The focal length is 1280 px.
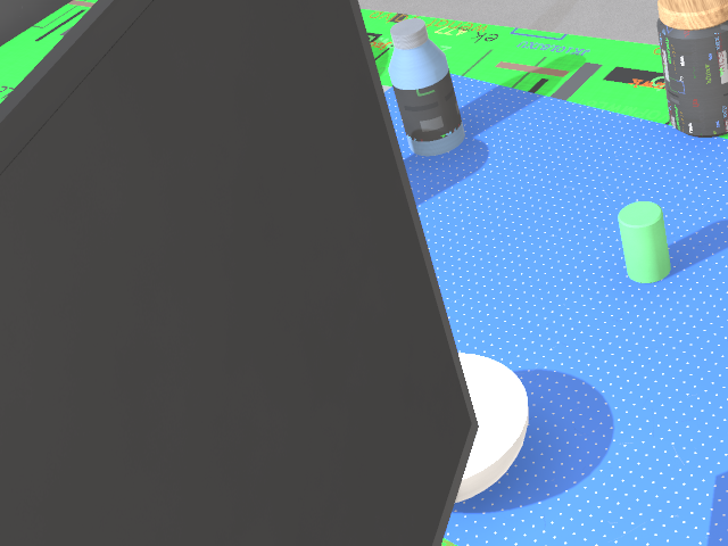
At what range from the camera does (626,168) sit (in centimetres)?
102.1

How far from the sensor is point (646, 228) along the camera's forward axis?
872 millimetres

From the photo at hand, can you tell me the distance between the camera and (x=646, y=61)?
1.15m

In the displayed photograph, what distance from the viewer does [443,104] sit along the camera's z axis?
42.81 inches

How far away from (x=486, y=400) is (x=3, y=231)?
1.776 ft

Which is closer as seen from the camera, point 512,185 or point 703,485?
point 703,485

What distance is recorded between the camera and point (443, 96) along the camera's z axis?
3.557ft

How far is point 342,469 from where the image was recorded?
1.654 ft

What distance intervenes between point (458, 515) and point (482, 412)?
0.08 meters

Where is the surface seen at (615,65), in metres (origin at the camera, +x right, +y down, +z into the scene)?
(0.229, -0.189, 1.157)

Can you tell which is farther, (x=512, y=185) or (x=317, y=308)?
(x=512, y=185)

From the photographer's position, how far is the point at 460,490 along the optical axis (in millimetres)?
743

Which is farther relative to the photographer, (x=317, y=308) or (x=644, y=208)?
(x=644, y=208)

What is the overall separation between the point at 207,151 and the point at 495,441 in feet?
1.46

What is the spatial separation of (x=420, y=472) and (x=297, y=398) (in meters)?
0.14

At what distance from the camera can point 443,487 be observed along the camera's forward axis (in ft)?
2.01

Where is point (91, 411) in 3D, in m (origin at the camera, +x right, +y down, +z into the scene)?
(-0.074, 0.038, 0.349)
